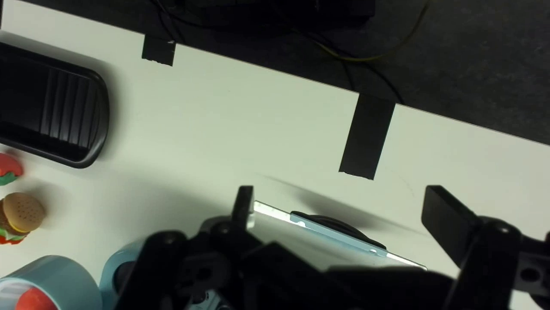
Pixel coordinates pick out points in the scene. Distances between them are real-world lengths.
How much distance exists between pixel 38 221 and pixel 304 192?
444 mm

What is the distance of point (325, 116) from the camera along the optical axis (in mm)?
442

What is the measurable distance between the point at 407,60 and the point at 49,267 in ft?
3.84

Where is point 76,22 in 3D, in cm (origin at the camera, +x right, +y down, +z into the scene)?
(-30.5, -20.3, 48.0)

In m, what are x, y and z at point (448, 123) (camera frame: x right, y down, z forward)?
(0.226, -0.044, 0.417)

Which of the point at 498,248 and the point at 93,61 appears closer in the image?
the point at 498,248

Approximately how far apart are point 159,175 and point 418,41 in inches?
40.60

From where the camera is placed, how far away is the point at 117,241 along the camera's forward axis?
53.8cm

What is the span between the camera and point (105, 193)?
0.52m

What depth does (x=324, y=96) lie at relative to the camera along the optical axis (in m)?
0.44

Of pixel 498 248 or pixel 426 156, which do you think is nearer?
pixel 498 248

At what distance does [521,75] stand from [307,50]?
74.8 centimetres

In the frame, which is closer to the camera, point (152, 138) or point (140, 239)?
point (152, 138)

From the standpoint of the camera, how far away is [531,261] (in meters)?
0.11

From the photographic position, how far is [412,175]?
1.436ft

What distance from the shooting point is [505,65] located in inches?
43.19

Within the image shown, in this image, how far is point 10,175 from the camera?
0.52m

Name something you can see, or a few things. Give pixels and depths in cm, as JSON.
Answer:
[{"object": "black handle", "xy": [340, 224], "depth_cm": 46.0}, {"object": "black tray", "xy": [64, 105], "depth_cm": 49.6}, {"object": "tape strip", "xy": [368, 136], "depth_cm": 43.7}]
